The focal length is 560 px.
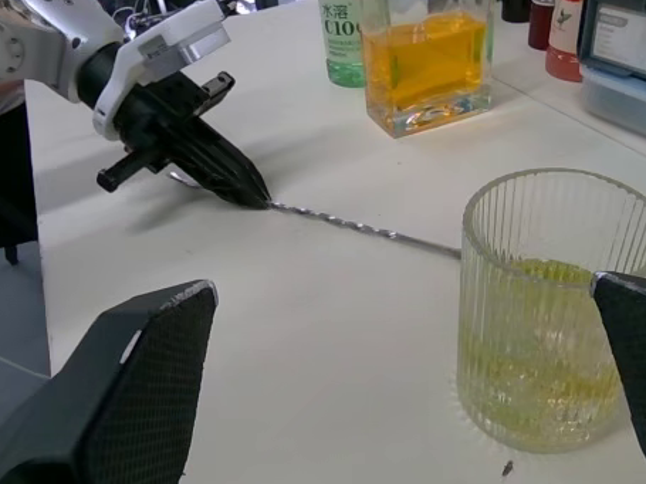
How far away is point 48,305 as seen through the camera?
1.021 ft

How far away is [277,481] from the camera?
0.217m

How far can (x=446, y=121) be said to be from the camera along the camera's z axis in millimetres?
435

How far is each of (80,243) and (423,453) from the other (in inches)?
9.88

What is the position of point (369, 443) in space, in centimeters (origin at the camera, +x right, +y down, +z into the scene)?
(1.9, 8.3, 22.6)

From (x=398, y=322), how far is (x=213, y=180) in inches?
6.38

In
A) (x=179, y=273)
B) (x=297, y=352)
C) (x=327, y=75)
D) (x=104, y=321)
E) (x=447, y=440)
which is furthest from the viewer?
(x=327, y=75)

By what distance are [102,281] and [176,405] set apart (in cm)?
26.5

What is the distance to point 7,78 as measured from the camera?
1.151 feet

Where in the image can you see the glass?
(562, 301)

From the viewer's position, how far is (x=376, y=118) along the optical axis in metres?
0.447

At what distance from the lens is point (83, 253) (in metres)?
0.349

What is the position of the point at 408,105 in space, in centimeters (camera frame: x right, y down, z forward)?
(6.4, -10.1, 41.7)

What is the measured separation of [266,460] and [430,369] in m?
0.083

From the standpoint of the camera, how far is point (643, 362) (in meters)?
0.084

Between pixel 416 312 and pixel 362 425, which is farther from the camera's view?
pixel 416 312

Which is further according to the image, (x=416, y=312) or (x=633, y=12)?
(x=633, y=12)

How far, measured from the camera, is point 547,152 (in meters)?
0.391
